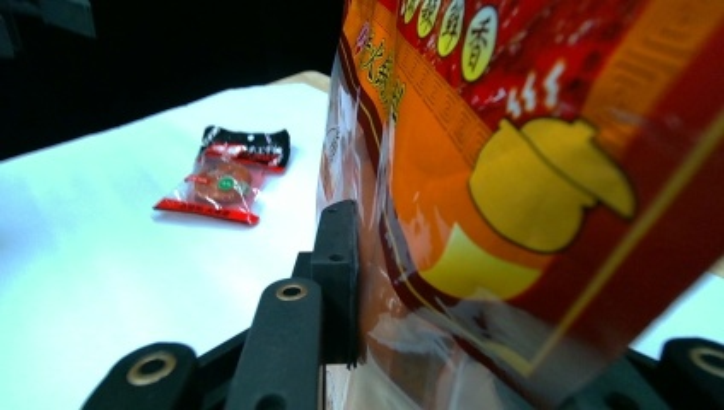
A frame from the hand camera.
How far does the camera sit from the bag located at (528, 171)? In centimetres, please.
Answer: 4.5 centimetres
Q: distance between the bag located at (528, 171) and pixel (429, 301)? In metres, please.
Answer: 0.030 metres
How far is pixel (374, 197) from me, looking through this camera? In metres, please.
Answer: 0.088 metres
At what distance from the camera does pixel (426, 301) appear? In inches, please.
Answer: 2.6 inches
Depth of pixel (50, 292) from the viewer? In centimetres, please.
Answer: 31.3 centimetres
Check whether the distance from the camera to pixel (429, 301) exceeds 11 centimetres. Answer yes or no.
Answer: No
